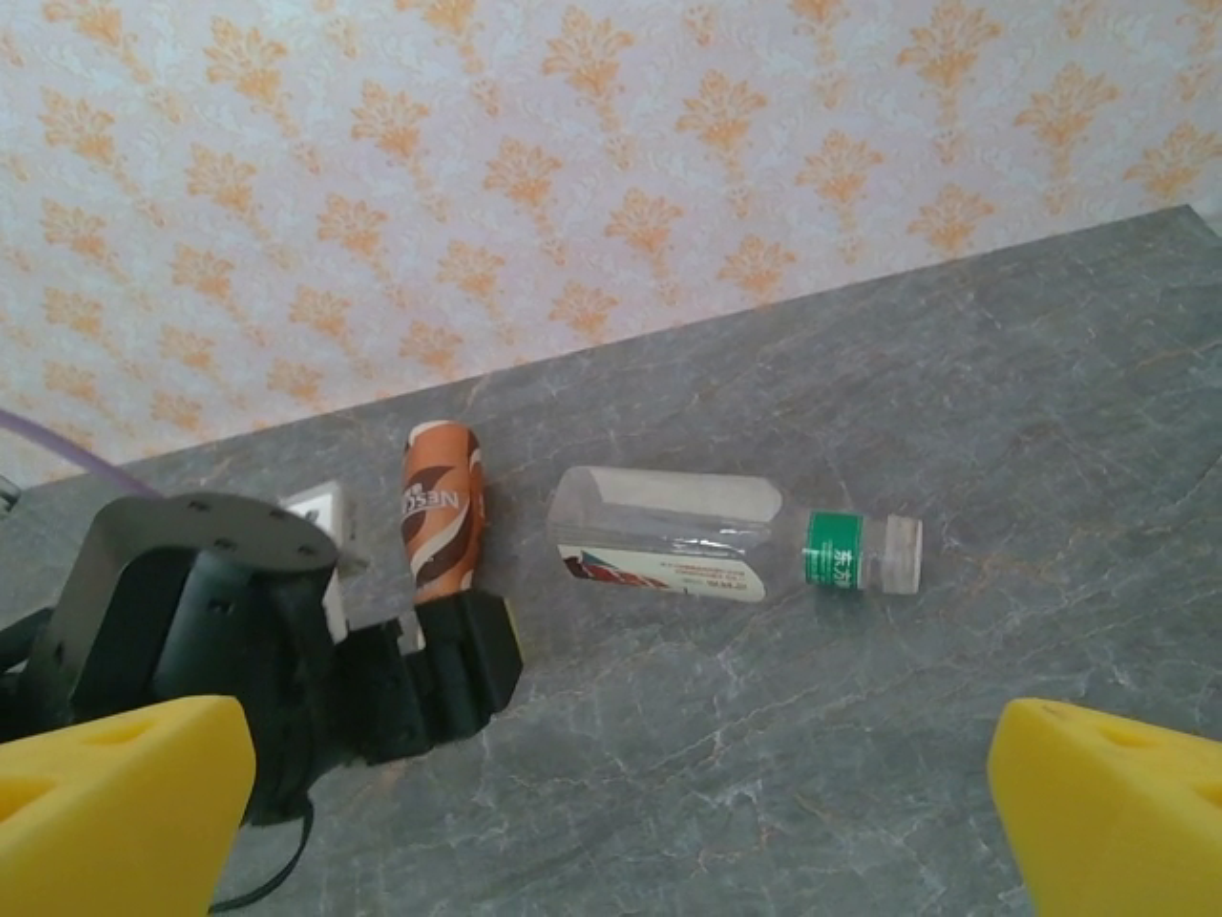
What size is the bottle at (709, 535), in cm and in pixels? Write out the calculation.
Real span ≈ 20.3 cm
Edge pixels: (548, 523), (921, 552)
Span in the image = √((921 − 548)² + (552 − 523)²) = 374 px
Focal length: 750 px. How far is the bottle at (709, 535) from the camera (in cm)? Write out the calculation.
Distance from the camera = focal length × real span ÷ span in the image = 750 × 20.3 ÷ 374 = 40.7 cm
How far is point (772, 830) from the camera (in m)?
0.35
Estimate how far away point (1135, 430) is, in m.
0.42
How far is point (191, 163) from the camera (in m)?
0.53
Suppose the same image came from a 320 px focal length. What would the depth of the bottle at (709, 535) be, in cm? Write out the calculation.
Distance from the camera = focal length × real span ÷ span in the image = 320 × 20.3 ÷ 374 = 17.4 cm
